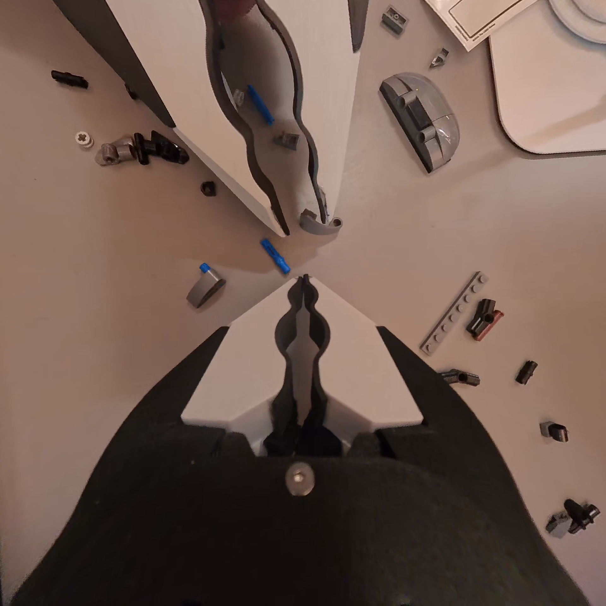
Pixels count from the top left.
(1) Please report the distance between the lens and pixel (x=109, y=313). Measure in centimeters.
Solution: 14.6 centimeters
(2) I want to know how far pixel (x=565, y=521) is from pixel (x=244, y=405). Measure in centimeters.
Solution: 23.3 centimeters
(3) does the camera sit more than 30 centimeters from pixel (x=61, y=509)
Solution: no
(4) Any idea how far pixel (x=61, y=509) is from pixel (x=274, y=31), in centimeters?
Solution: 30.8 centimeters
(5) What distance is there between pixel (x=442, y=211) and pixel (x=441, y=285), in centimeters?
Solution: 4.9 centimeters
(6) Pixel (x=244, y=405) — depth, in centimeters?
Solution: 6.7 centimeters
